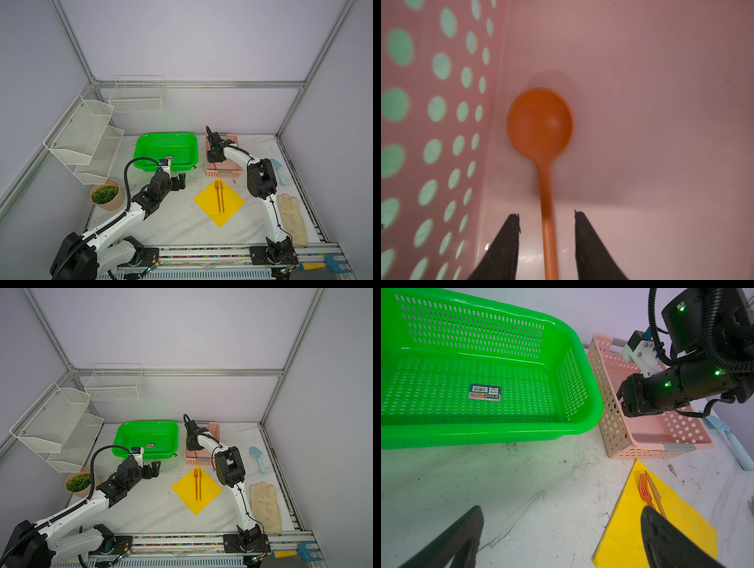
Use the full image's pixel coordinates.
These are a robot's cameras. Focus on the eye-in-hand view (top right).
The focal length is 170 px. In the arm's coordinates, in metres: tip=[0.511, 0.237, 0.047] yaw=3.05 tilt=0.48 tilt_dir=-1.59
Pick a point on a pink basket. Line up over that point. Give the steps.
Pink basket: at (670, 84)
Where the gripper would land: (543, 207)
Gap right in the picture ≈ 0.085 m
Gap up in the picture ≈ 0.076 m
Picture right, in the arm's axes = (cos(yaw), sin(yaw)) = (cos(3.05), sin(3.05)) = (-0.996, 0.091)
Picture up, in the arm's axes = (-sin(yaw), cos(yaw)) = (-0.091, -0.996)
Move = gap right × picture right + gap up × picture up = 0.085 × (-0.996, 0.091) + 0.076 × (-0.091, -0.996) = (-0.092, -0.068) m
Goal = tip + move = (0.511, 0.237) + (-0.092, -0.068) = (0.419, 0.169) m
Length of the move = √((-0.092)² + (-0.068)²) = 0.114 m
Lined up to begin with (within 0.02 m)? 0.114 ≥ 0.02, so no
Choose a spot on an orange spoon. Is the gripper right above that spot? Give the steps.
Orange spoon: at (541, 126)
Where the gripper would land: (543, 207)
Gap right in the picture ≈ -0.001 m
Gap up in the picture ≈ 0.050 m
Picture right, in the arm's axes = (cos(yaw), sin(yaw)) = (cos(3.05), sin(3.05)) = (-0.996, 0.091)
Picture up, in the arm's axes = (-sin(yaw), cos(yaw)) = (-0.091, -0.996)
Move = gap right × picture right + gap up × picture up = -0.001 × (-0.996, 0.091) + 0.050 × (-0.091, -0.996) = (-0.004, -0.050) m
Goal = tip + move = (0.511, 0.237) + (-0.004, -0.050) = (0.507, 0.187) m
Length of the move = √((-0.004)² + (-0.050)²) = 0.050 m
Lined up (within 0.02 m)? 0.050 ≥ 0.02, so no
